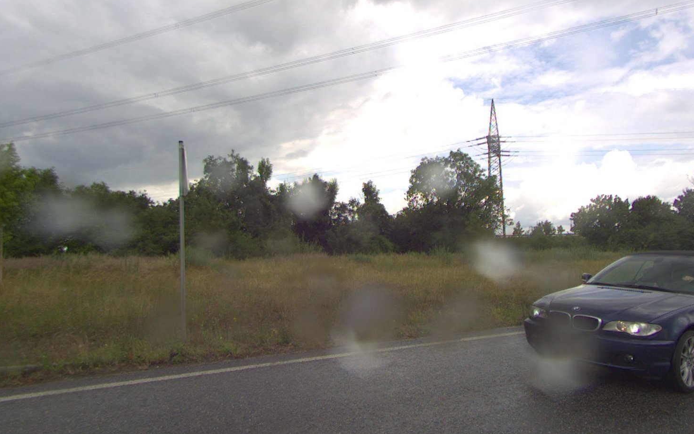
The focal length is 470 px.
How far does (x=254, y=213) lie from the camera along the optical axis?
151ft

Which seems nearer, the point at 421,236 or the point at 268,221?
the point at 268,221

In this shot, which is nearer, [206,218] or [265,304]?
[265,304]

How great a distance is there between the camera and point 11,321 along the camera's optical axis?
8799mm

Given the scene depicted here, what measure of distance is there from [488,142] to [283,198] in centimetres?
4301

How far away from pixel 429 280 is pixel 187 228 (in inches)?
776

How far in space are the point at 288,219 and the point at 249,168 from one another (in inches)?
331

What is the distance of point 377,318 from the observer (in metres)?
9.09

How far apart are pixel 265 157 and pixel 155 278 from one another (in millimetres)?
30236

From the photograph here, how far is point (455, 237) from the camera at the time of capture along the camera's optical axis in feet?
184

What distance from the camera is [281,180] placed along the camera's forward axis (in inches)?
2031

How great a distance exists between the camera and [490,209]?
66171mm

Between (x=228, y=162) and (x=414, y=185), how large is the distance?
25.0 m

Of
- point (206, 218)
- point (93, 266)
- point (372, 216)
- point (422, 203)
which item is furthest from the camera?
point (422, 203)

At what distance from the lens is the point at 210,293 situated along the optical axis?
523 inches

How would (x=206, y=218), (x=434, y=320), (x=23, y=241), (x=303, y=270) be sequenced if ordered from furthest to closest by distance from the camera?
(x=206, y=218) > (x=23, y=241) > (x=303, y=270) > (x=434, y=320)

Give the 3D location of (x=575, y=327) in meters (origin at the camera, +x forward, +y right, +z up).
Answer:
(5.92, 2.86, -1.33)

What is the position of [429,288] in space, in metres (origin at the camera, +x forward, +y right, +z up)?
(16.82, 2.97, -2.46)

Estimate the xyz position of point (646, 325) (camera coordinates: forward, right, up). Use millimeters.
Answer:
(5386, 3387, -1181)

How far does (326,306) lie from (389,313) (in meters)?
2.36

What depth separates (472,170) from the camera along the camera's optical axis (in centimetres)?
5883

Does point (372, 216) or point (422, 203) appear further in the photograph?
point (422, 203)

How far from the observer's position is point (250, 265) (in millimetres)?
24241
